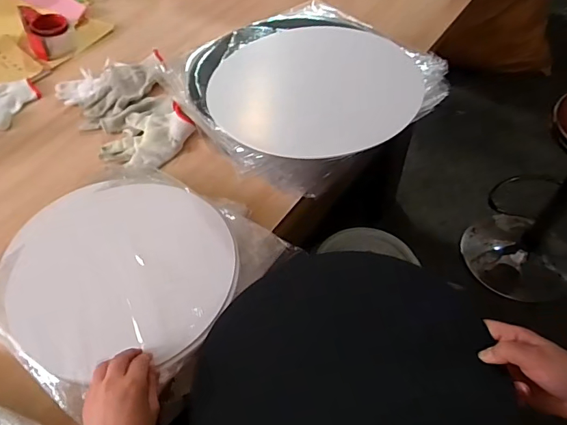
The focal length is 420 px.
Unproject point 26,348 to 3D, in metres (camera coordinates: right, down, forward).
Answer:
(-0.316, 0.167, 0.486)

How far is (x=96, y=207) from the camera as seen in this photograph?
60.6cm

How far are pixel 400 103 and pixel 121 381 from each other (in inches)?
19.35

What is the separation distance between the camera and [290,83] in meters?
0.67

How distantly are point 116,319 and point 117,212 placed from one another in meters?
0.16

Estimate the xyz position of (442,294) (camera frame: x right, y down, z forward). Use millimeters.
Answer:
(354, 187, 960)

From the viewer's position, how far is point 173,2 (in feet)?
3.78

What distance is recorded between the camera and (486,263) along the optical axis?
4.890 feet

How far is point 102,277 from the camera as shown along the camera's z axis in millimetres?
536

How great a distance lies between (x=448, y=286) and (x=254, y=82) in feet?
2.02

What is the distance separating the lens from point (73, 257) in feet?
1.83

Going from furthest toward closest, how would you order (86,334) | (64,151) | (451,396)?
(451,396)
(64,151)
(86,334)

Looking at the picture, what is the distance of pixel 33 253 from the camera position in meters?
0.57

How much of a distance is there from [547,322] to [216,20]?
4.214 feet

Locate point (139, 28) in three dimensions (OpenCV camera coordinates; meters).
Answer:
(-0.349, -0.437, 1.057)

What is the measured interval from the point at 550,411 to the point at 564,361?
0.05 m

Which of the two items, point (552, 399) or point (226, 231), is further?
point (226, 231)

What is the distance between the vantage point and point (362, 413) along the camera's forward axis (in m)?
1.13

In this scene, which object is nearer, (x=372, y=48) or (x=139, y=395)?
(x=139, y=395)

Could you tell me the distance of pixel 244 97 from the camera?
642mm

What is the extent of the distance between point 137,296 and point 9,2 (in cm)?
97.9

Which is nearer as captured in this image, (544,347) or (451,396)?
(544,347)

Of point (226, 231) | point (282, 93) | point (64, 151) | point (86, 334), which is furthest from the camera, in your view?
point (64, 151)
